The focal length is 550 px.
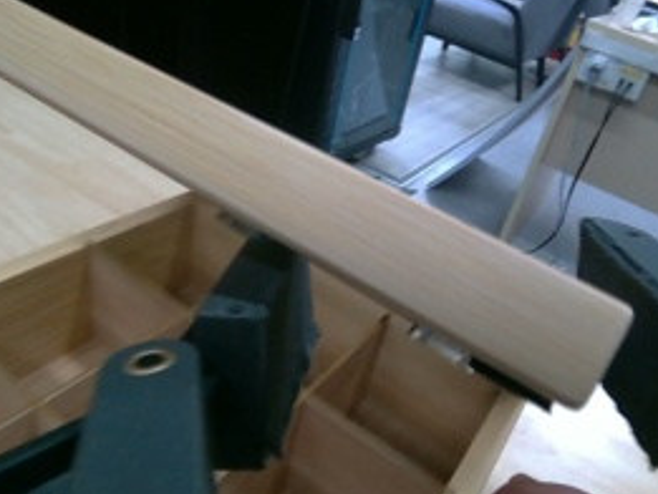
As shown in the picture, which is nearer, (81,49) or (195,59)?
(81,49)

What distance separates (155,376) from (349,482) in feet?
0.66

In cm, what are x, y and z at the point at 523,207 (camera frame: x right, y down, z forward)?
(58.3, -11.7, 158.3)

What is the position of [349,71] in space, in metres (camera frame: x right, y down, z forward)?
(0.067, -0.557, 1.725)

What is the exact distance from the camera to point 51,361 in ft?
1.01

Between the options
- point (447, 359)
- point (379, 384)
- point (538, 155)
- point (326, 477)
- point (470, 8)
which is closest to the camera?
point (326, 477)

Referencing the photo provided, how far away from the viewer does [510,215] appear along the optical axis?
5.264ft

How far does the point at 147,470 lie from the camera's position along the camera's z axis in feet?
0.17

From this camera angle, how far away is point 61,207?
0.43 metres

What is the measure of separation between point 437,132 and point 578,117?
1.00 metres

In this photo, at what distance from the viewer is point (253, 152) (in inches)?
3.18

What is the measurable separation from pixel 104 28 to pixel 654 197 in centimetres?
142.7

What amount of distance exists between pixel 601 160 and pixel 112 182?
4.426ft

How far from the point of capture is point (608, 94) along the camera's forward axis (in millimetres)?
1341

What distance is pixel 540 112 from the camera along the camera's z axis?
2396 mm

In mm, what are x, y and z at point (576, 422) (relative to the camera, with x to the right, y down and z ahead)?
(160, 113, 340)

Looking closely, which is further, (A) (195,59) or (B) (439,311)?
(A) (195,59)

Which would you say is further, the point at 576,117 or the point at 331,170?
the point at 576,117

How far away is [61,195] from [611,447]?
431mm

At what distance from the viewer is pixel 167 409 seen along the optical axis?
0.06 meters

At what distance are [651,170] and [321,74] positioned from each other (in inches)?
36.66

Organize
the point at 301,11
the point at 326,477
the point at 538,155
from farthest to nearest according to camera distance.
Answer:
the point at 538,155, the point at 301,11, the point at 326,477

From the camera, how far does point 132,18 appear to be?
126.0 cm
